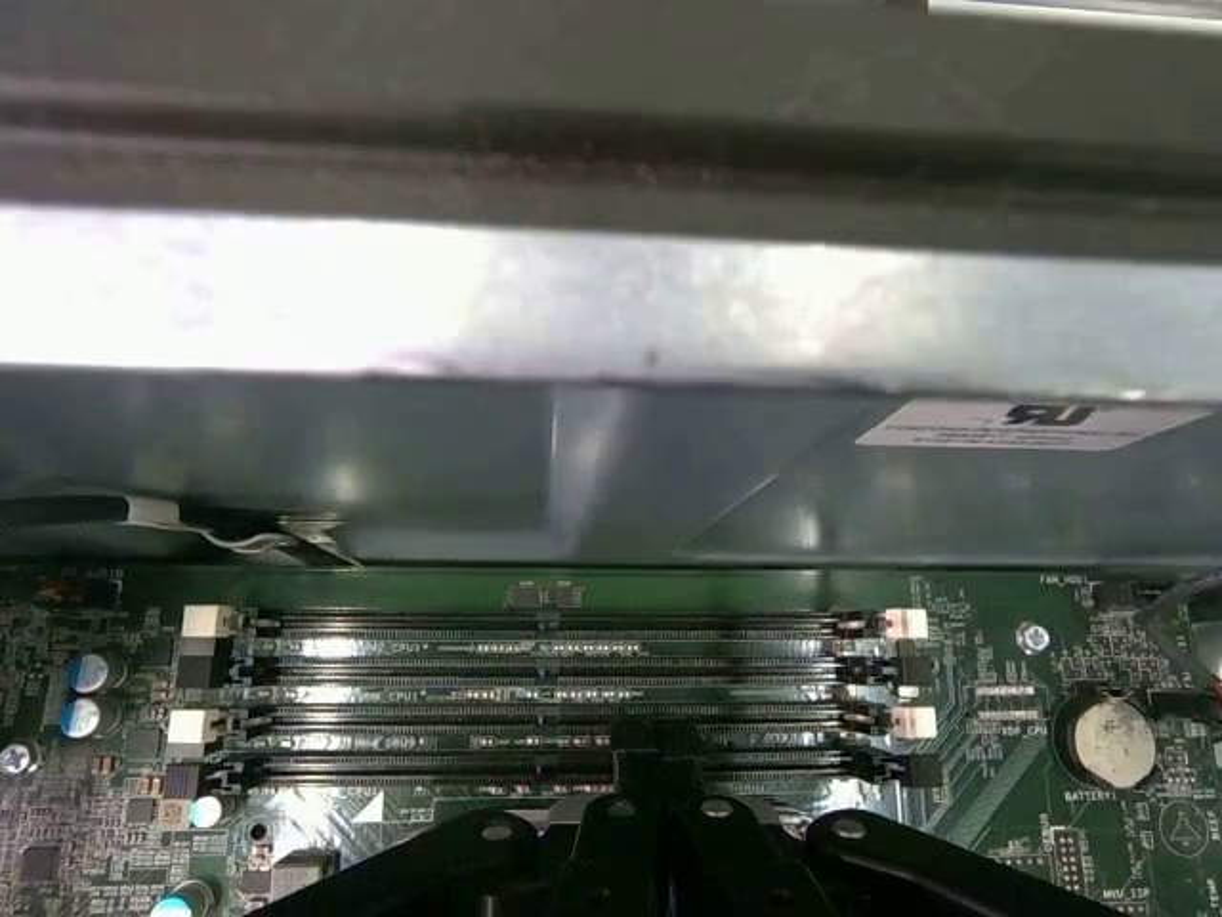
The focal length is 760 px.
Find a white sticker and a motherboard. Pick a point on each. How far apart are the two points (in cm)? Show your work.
White sticker: pixel (927, 421), depth ≈ 7.6 cm
Motherboard: pixel (222, 734), depth ≈ 15.3 cm
Difference across the image ≈ 12.6 cm
Depth difference = 15.3 - 7.6 = 7.7 cm
Distance = √(difference across the image² + depth difference²) = √(12.6² + 7.7²) = 14.8 cm
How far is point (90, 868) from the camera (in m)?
0.157
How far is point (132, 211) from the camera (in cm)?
3.1
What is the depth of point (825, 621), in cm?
18.0
